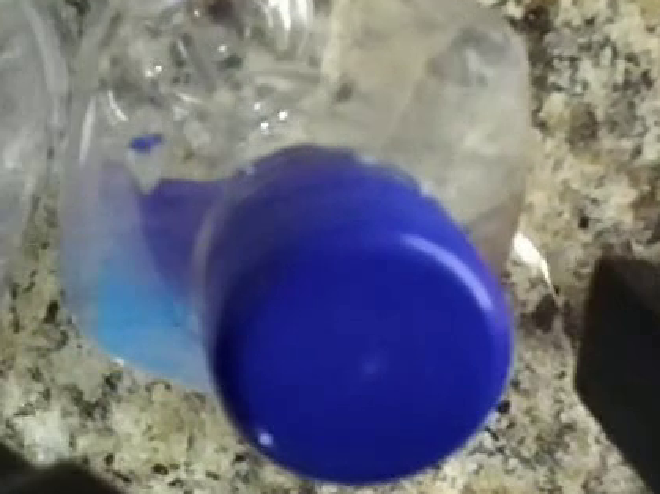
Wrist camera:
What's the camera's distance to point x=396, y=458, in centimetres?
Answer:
roughly 12.1 cm
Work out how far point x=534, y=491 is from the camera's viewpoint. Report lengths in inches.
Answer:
roughly 13.3 in
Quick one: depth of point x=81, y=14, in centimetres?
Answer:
roughly 27.4 cm
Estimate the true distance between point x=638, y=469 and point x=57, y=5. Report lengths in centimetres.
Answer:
roughly 16.6 cm
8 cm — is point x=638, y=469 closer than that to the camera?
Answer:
no
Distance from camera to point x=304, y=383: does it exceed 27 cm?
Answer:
no
